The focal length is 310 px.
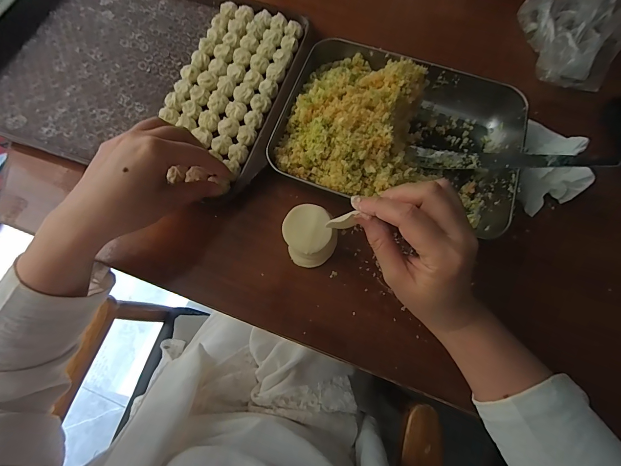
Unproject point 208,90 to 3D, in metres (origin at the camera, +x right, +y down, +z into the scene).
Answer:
(-0.126, -0.174, 0.383)

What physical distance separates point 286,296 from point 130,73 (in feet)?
1.160

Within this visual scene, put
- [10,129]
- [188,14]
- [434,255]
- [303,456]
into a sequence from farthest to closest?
[188,14] → [10,129] → [303,456] → [434,255]

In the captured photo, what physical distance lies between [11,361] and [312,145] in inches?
13.12

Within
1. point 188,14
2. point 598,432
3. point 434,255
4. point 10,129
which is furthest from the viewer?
point 188,14

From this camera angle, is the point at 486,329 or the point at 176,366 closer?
the point at 486,329

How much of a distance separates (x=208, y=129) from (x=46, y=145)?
19.6 cm

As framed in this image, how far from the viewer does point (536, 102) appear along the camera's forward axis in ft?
1.361

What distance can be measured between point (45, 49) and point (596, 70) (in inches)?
29.21

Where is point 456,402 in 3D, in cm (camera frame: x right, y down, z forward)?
(13.5, 15.6, 28.8)

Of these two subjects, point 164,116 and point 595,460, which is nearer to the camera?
point 595,460

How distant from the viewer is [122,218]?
0.259 metres

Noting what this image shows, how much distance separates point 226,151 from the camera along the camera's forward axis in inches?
14.04

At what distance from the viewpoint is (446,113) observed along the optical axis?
1.299 feet

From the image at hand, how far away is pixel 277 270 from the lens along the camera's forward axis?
1.076 ft

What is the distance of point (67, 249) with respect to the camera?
24.6cm

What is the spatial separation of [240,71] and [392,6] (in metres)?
0.266

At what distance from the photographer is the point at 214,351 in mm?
507

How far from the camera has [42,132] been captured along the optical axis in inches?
14.74

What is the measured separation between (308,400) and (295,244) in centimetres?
27.1

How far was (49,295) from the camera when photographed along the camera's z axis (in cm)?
26.5

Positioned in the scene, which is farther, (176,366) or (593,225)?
(176,366)

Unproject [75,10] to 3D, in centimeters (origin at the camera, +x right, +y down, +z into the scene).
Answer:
(-33.7, -31.9, 44.7)
